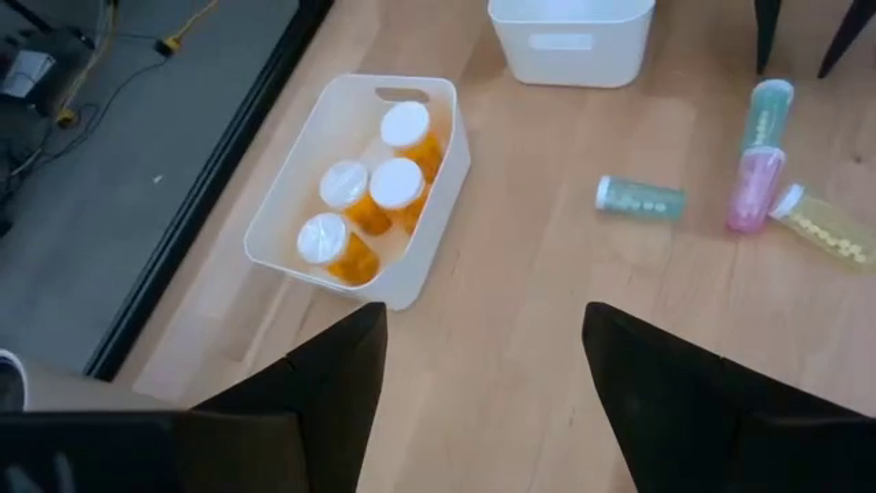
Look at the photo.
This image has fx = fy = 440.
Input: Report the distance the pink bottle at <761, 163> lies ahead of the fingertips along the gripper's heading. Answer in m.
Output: 0.23
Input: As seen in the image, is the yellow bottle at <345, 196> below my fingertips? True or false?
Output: false
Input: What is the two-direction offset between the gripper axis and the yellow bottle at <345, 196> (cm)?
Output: left 9, down 3
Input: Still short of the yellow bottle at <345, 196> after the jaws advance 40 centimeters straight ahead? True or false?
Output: false
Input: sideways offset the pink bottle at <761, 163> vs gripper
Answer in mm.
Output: right 228
